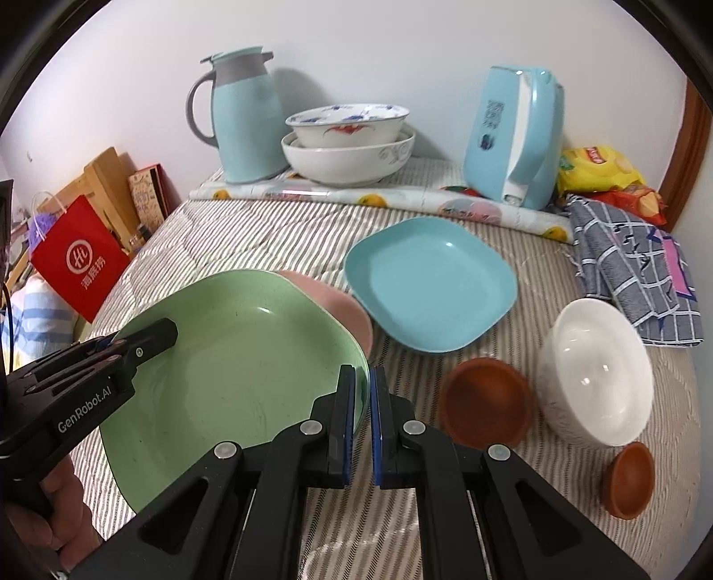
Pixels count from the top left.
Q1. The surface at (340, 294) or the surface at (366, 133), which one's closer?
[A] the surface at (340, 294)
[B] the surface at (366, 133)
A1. [A] the surface at (340, 294)

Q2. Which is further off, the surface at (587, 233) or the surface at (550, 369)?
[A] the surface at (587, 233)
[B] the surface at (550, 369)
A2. [A] the surface at (587, 233)

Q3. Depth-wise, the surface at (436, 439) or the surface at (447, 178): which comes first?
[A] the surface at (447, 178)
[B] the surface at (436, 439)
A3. [B] the surface at (436, 439)

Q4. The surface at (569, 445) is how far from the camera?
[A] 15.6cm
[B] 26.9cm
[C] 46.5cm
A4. [A] 15.6cm

